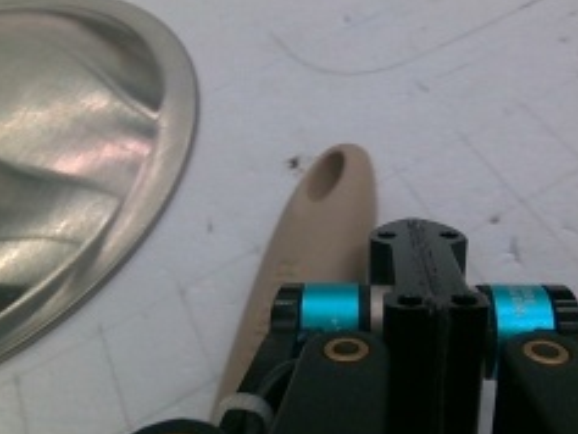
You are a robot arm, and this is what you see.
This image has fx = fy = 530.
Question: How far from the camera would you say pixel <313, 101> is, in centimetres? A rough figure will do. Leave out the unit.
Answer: 15

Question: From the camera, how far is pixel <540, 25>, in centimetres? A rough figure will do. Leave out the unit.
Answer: 15

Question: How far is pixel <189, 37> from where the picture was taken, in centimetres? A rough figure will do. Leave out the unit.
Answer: 18

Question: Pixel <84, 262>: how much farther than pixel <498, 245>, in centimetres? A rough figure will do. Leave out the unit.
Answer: 2

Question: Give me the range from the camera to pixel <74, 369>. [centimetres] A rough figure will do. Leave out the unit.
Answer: 12

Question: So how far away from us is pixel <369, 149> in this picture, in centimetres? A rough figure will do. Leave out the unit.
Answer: 14

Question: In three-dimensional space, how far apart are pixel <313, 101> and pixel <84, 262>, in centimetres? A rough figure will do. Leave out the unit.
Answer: 7

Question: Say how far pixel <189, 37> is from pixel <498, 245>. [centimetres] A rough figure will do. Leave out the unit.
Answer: 12

